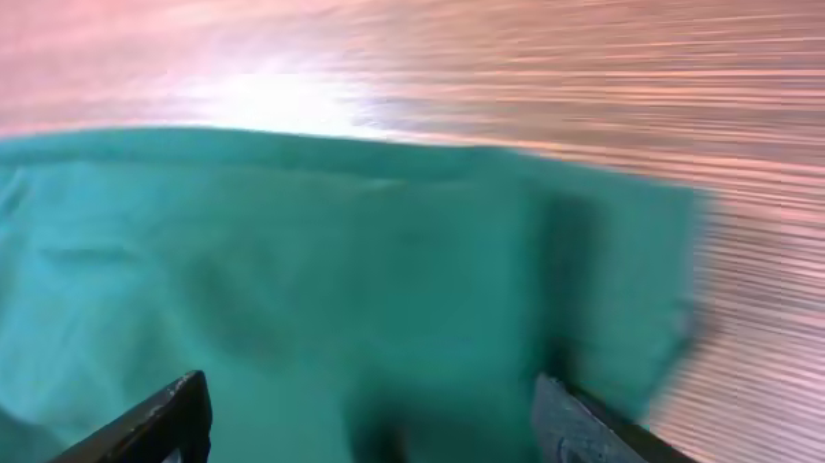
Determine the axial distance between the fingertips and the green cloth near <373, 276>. 0.079 meters
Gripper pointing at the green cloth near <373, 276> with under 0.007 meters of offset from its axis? no
